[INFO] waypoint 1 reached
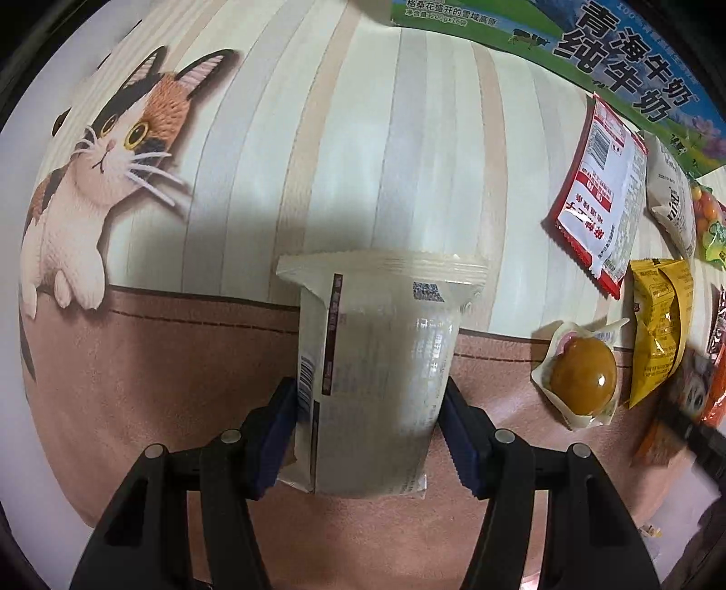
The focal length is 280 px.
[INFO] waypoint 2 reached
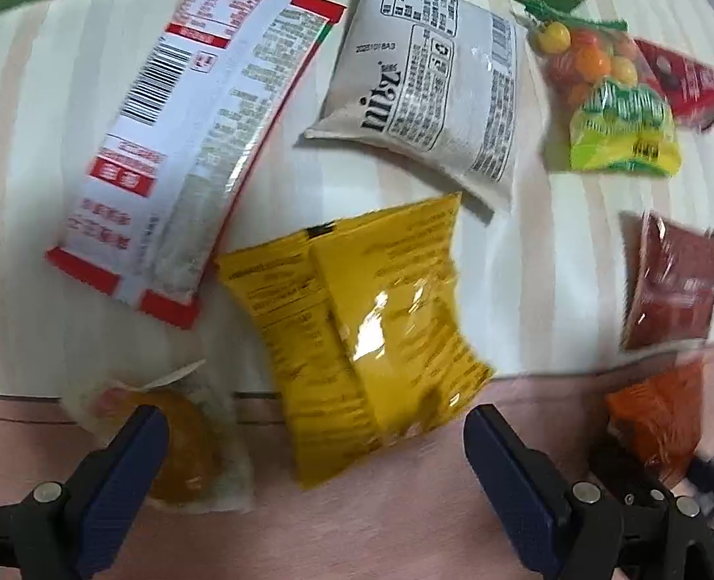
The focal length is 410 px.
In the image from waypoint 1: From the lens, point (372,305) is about 8.7 cm away.
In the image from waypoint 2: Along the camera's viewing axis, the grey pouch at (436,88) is 14.3 cm out.
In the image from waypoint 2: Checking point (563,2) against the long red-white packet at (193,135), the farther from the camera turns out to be point (563,2).
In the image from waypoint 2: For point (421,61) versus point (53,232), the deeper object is point (421,61).
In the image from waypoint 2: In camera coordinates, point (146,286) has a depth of 13.3 cm.
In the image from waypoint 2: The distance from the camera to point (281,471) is 15.1 cm.
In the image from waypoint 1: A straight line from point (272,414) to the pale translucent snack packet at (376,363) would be 3.9 cm long.
